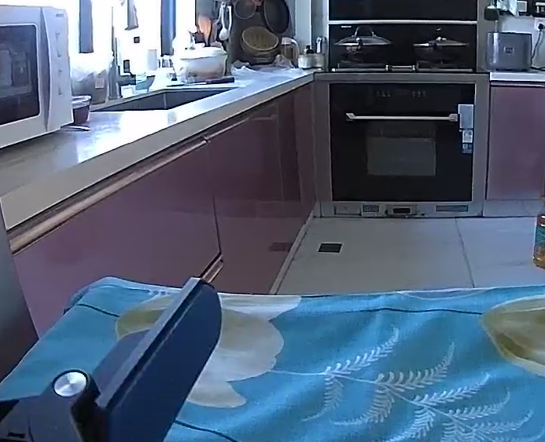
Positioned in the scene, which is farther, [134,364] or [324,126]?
[324,126]

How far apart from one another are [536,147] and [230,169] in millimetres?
1696

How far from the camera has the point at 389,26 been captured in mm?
2470

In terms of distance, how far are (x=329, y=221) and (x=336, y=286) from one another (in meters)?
0.701

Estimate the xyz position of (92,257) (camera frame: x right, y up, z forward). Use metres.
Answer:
(-0.292, -0.066, 0.741)

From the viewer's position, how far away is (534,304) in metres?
0.382

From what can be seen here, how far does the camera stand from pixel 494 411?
29.6 centimetres

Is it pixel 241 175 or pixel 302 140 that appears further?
pixel 302 140

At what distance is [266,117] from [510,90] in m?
1.275

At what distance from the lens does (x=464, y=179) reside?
7.794 ft

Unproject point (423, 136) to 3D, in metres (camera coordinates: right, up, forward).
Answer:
(0.764, 0.426, 2.354)

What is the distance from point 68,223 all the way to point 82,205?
0.166 ft

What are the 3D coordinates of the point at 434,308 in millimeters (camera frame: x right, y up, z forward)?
(138, -80, 407)

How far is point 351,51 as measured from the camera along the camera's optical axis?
8.081ft

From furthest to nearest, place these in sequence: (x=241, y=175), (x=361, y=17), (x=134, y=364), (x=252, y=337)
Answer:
1. (x=361, y=17)
2. (x=241, y=175)
3. (x=252, y=337)
4. (x=134, y=364)

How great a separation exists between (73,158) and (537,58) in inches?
104.55

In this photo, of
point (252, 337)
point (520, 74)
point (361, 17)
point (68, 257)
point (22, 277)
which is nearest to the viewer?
point (252, 337)

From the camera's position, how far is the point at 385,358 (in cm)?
36.3

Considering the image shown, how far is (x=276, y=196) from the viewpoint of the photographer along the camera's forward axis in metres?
1.935

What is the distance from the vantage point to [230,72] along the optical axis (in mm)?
2275

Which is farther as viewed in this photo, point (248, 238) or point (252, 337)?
point (248, 238)

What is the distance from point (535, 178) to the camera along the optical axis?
7.463 feet

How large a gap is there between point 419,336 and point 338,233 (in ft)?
6.802
